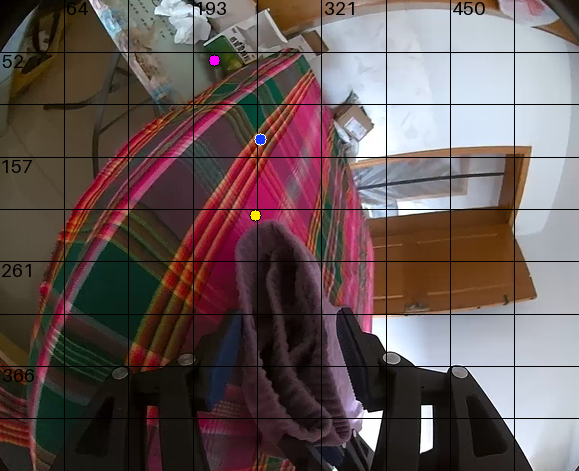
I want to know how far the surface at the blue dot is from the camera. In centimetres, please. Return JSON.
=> {"answer_cm": 21.8}
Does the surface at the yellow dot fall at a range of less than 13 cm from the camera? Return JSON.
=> {"answer": false}
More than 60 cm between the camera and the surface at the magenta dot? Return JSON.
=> {"answer": false}
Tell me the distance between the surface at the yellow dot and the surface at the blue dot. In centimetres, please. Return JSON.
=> {"answer_cm": 8.2}
